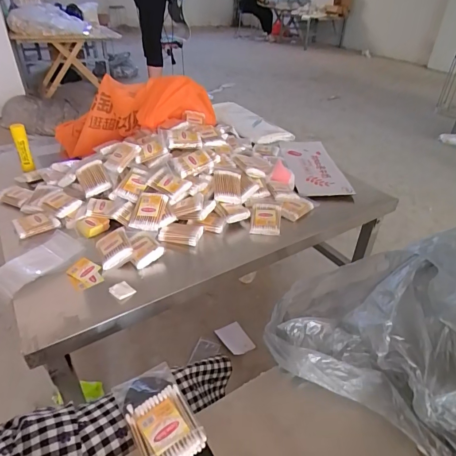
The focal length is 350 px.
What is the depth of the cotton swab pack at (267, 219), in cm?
69.5
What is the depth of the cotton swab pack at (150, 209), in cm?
65.4
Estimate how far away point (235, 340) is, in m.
1.042
